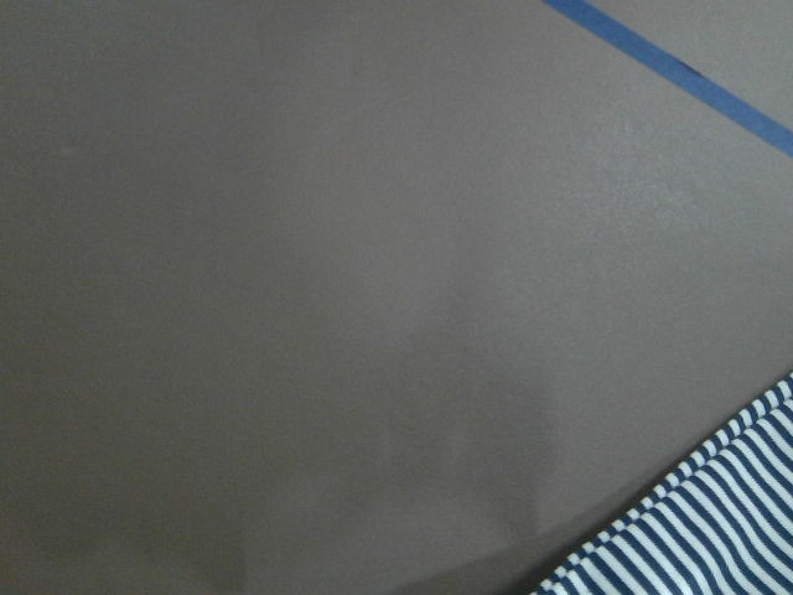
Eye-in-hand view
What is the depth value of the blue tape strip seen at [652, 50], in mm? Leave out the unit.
214

